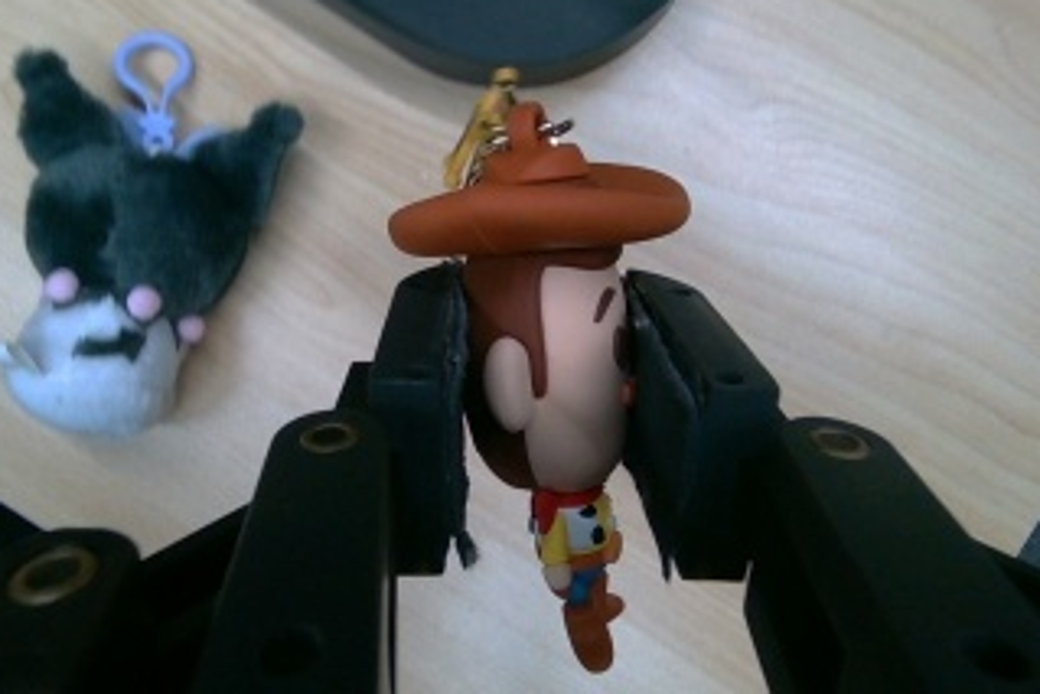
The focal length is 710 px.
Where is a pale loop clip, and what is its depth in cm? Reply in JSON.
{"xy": [158, 122], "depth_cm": 25.8}
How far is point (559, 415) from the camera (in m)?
0.09
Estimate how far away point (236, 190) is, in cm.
24.5
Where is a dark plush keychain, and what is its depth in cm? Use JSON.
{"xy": [148, 210], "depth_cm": 22.7}
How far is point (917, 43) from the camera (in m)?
0.27
